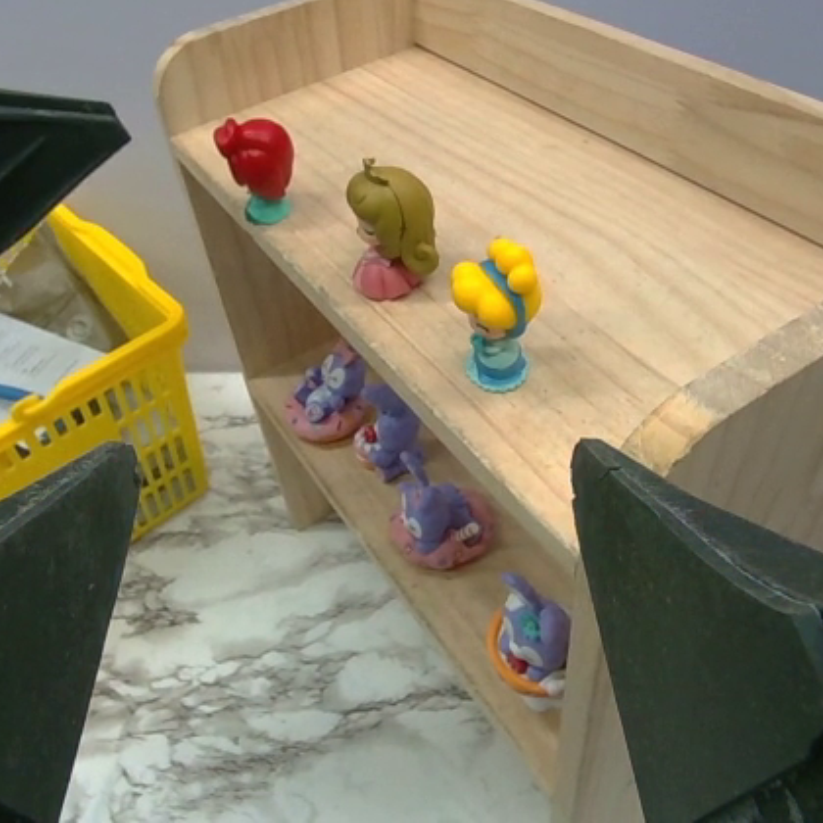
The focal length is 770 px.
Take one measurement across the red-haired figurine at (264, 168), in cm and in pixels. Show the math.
Real span ≈ 5.3 cm
Edge pixels: (245, 122), (284, 216)
Span in pixels = √((284 - 245)² + (216 - 122)²) = 102 px
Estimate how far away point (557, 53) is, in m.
0.419
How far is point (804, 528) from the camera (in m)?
0.294
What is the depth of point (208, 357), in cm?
96.9
